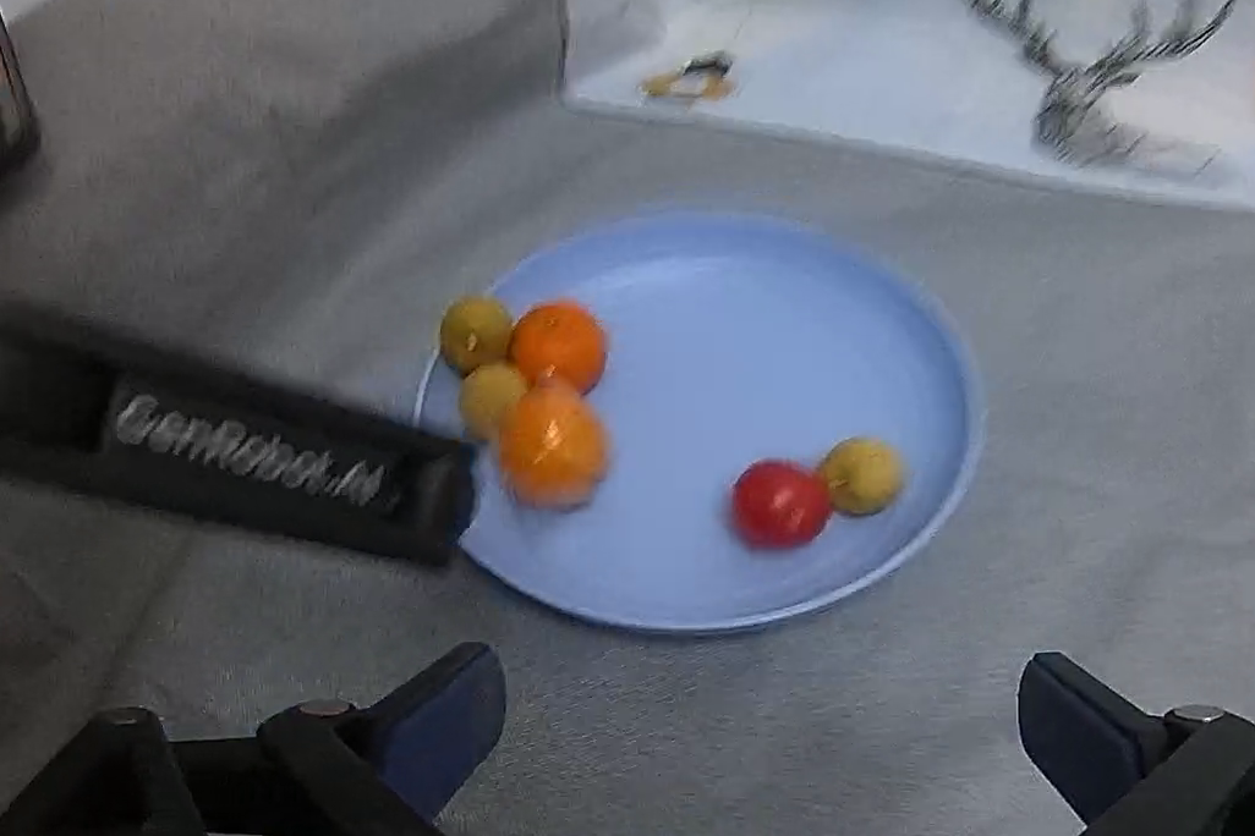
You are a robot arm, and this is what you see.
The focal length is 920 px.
(1) If a sheet slid horizontally across the camera's lens and covered the orange fruit at pixel (559, 342) before the red tomato at pixel (783, 507), which side did it come in from, right or left?
[A] right
[B] left
Solution: [B] left
(2) Suppose the robot spins its wrist half a turn around the camera's viewing axis. Would the orange fruit at pixel (559, 342) then appear right or left of the red tomato at pixel (783, 507)?
[A] right
[B] left
Solution: [A] right
